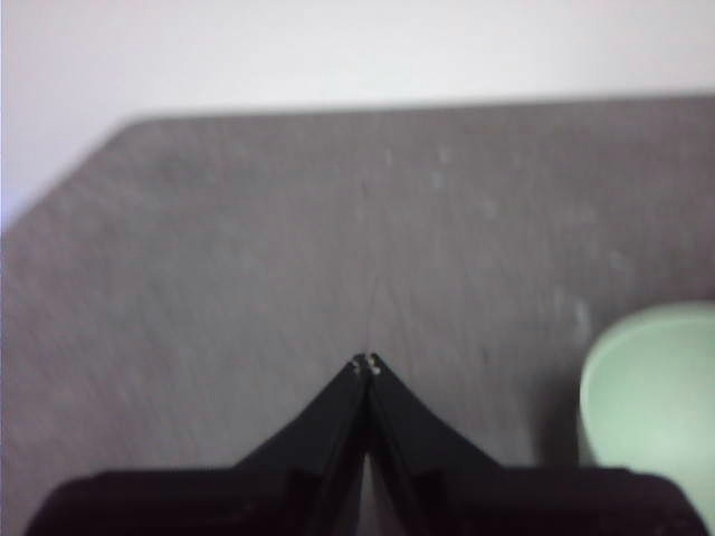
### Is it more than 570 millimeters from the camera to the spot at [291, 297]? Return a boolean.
False

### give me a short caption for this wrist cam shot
A blurry view of a gripper above a mostly bare surface with a rounded container off to one side.

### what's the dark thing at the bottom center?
the gripper's fingers

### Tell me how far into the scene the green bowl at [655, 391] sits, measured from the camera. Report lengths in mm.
243

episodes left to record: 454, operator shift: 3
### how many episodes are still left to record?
454 episodes

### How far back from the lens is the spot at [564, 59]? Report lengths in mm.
728

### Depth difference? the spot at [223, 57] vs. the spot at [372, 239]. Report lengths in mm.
284

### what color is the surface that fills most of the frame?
It's a dull greyish brown.

